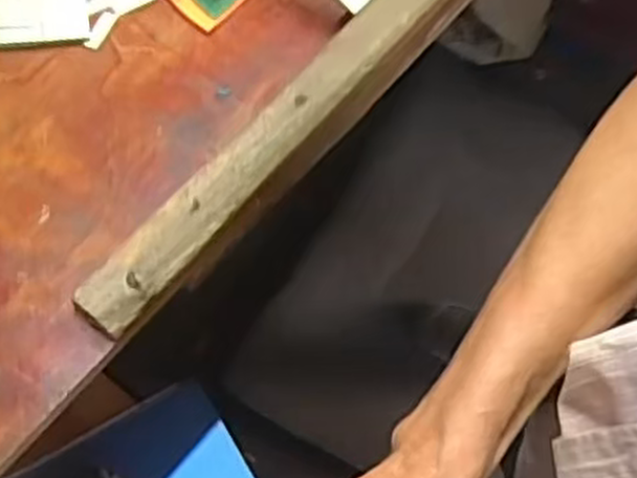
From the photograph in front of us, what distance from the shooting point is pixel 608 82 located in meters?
1.813

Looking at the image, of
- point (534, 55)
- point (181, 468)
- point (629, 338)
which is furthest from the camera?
point (534, 55)

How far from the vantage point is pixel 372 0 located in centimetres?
54.9

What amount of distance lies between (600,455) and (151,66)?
0.354 metres

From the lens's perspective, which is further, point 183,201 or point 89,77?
point 89,77

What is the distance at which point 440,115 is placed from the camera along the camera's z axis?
5.804ft

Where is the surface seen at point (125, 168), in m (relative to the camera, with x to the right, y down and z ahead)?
(-0.118, -0.043, 0.505)

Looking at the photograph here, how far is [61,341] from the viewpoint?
0.452m

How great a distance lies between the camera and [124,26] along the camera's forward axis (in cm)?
55.3

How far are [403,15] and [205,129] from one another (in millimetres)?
145

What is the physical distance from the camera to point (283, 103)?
0.509 metres

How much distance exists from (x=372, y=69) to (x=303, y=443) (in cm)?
78.8

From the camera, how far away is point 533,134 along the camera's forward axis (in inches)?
72.43

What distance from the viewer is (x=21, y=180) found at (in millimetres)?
494

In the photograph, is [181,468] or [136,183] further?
[181,468]

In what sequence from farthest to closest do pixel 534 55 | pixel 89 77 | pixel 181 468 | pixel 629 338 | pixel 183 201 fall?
pixel 534 55
pixel 181 468
pixel 89 77
pixel 183 201
pixel 629 338

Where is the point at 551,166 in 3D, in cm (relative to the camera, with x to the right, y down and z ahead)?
(49.8, -15.2, 187.6)

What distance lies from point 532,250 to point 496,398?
0.258ft

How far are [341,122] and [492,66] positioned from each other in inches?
50.12

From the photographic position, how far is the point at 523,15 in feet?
5.402

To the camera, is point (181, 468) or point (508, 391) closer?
point (508, 391)

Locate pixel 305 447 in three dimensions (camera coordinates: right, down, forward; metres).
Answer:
(-0.020, 0.308, 1.210)

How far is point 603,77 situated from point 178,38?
143.0cm
